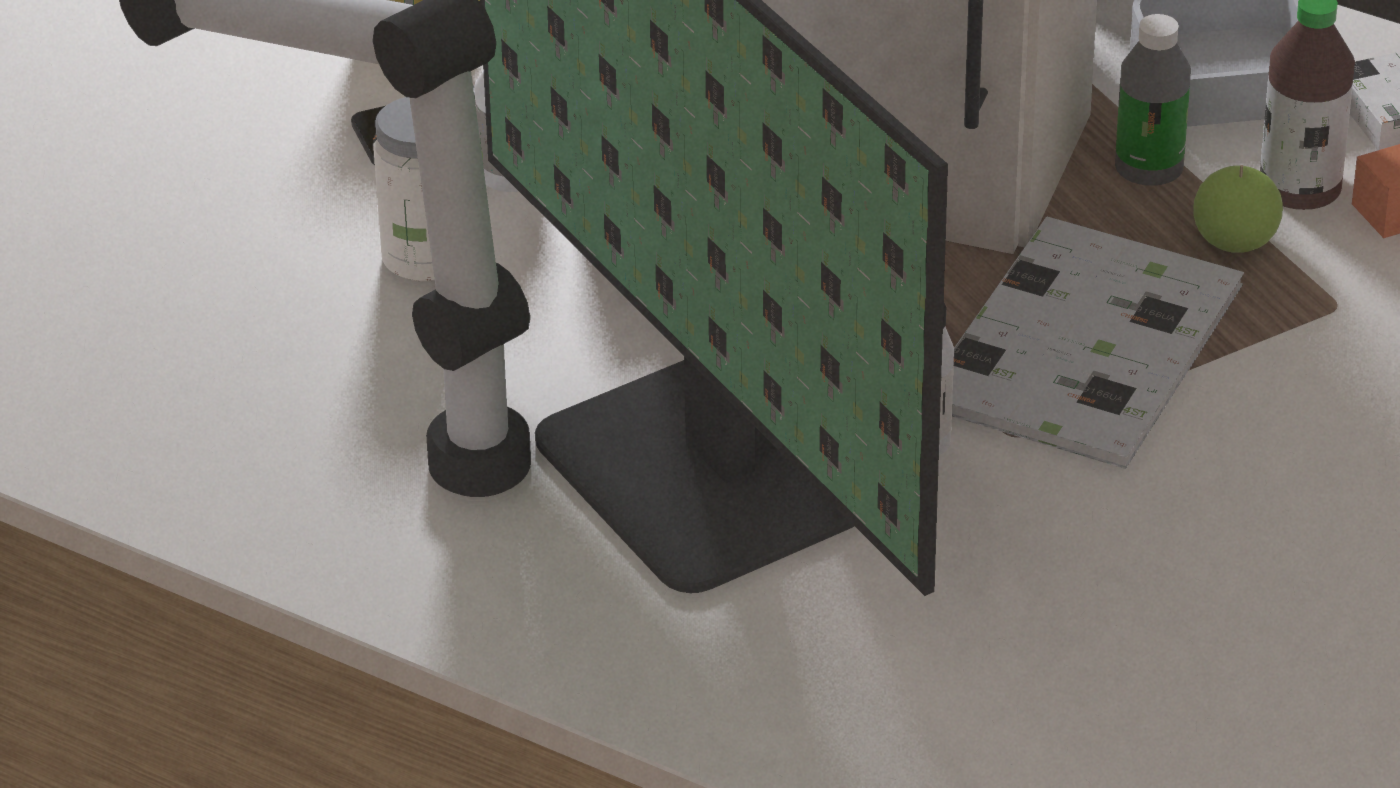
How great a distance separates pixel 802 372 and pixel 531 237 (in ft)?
1.62

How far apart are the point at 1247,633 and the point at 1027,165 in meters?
0.46

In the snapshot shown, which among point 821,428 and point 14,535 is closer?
point 821,428

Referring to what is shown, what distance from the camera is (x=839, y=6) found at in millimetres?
3265

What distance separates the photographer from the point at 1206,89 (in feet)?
11.37

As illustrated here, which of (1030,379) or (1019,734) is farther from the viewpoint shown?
(1030,379)

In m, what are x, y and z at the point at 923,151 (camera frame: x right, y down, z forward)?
(0.138, -0.150, 2.691)

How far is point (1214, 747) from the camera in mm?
2946

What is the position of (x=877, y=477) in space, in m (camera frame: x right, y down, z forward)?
(0.118, 0.056, 2.905)

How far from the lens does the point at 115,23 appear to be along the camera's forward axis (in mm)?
3615

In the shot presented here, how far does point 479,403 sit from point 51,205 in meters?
0.50

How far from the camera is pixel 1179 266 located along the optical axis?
3.33 meters

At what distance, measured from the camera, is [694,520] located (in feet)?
10.22

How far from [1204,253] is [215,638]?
111.0 cm

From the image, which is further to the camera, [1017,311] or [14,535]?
[14,535]

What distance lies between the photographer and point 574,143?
123.49 inches

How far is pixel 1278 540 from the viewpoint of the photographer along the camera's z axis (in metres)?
3.11
